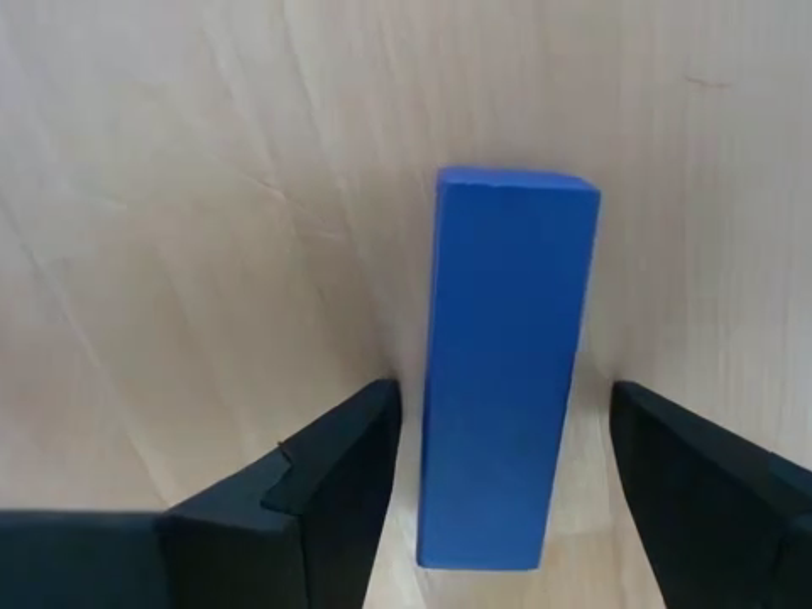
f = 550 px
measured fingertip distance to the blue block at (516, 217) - 41 millimetres
